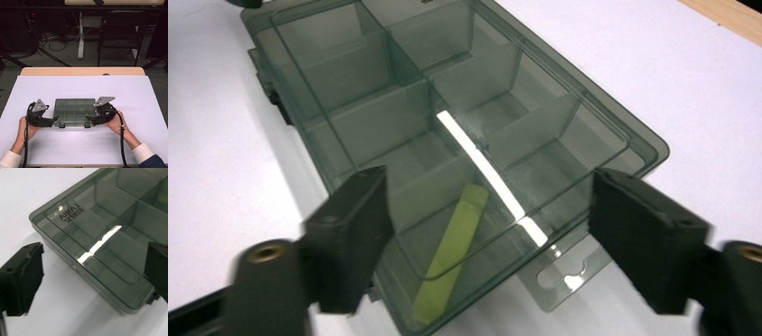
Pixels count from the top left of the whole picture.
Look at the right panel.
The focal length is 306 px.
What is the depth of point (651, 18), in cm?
26.5
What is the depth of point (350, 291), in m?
0.065
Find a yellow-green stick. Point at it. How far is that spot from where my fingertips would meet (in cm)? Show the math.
Where the fingertips would meet: pixel (488, 185), depth ~ 11.2 cm
Yellow-green stick: pixel (451, 252), depth ~ 14.0 cm
Ahead = object depth - fingertip depth = 14.0 - 11.2 = 2.8 cm
Right of the fingertips ~ -1.5 cm
Down from the fingertips ~ 3.3 cm
Total distance = sqrt(ahead**2 + right**2 + down**2) = sqrt(2.8**2 + (-1.5)**2 + 3.3**2) = 4.6 cm
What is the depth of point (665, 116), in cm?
20.6
